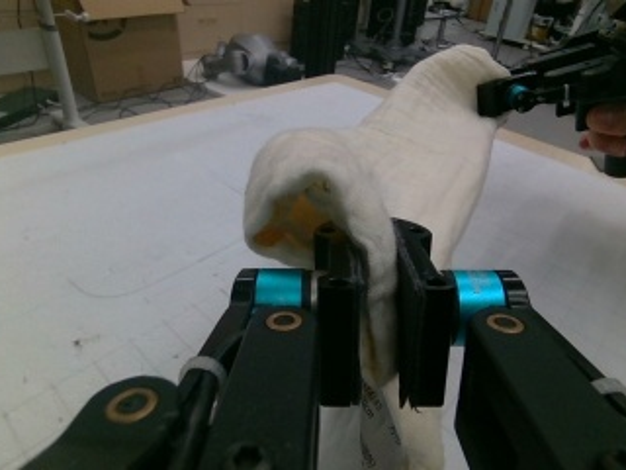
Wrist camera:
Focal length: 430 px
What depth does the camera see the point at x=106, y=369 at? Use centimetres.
about 21.6cm
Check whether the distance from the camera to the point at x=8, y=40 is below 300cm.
yep
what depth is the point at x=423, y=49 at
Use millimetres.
about 3526mm
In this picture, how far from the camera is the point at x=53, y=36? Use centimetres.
about 165.4cm
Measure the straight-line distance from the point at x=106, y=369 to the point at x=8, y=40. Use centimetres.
about 188.8cm
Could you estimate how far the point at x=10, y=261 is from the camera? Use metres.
about 0.275m
